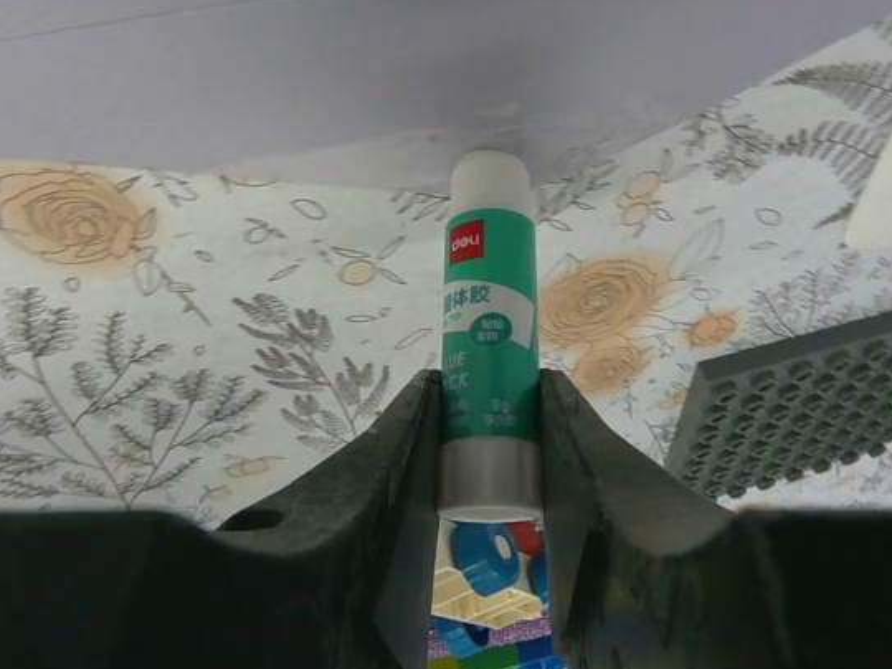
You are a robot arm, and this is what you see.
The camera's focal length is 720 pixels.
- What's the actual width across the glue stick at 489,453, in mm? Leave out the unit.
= 18
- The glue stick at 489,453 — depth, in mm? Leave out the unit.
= 125
